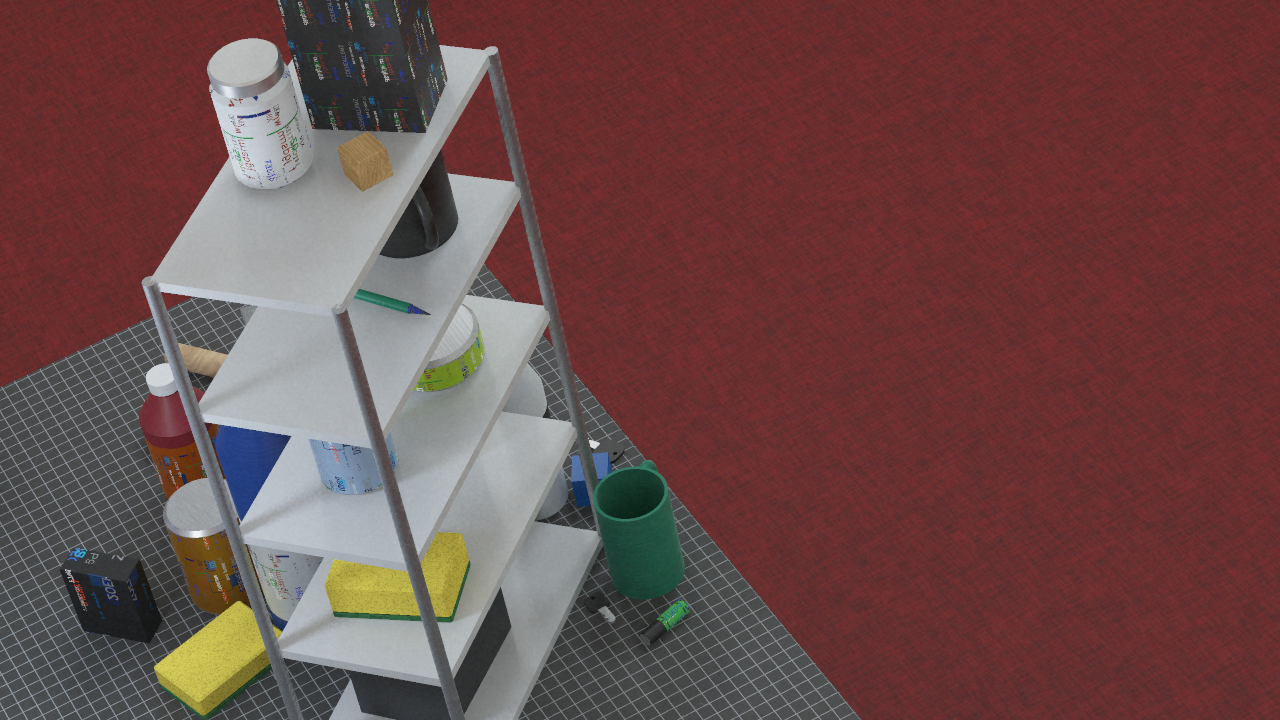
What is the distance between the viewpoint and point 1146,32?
470.2 centimetres

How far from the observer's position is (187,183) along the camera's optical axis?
15.697ft

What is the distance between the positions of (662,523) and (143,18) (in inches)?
84.63

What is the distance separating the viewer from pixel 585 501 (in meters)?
3.282

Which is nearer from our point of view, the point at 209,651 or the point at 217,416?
the point at 217,416

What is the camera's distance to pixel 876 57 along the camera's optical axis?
4751 millimetres

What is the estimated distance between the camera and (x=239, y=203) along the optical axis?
277.4 centimetres

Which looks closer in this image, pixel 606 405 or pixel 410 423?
pixel 410 423

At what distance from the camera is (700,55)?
4812mm

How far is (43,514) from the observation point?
11.121ft

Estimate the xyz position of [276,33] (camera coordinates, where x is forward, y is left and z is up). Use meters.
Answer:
(4.993, 0.505, 0.454)

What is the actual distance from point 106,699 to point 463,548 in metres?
0.402

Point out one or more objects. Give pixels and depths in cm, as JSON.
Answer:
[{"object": "jar", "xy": [259, 114], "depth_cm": 272.2}, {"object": "can", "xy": [204, 548], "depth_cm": 319.2}]

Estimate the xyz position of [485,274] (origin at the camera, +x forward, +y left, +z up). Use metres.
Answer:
(3.539, 0.152, 0.084)

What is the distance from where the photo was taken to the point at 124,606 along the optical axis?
321.7 cm

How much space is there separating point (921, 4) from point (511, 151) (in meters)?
1.974

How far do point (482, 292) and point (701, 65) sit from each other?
1338 millimetres

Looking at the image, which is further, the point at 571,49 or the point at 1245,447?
the point at 571,49
